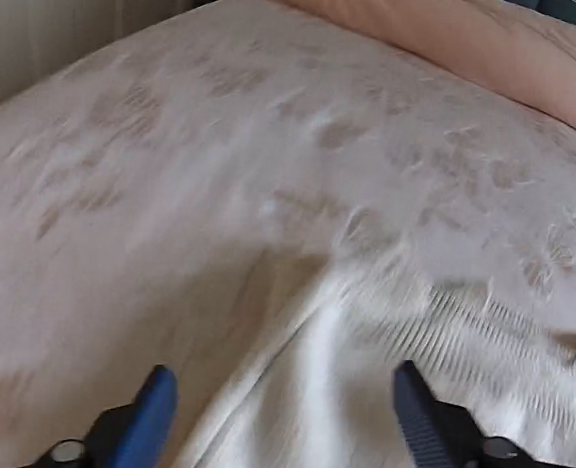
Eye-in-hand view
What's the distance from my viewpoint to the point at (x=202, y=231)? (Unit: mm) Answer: About 309 millimeters
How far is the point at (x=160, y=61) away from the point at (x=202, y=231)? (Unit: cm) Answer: About 30.7 centimeters
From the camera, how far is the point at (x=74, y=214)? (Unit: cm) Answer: About 28.8 centimeters
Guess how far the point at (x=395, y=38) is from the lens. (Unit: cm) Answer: About 78.1 centimeters
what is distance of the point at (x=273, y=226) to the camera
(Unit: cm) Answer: About 33.0 centimeters
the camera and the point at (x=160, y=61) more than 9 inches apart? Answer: Yes
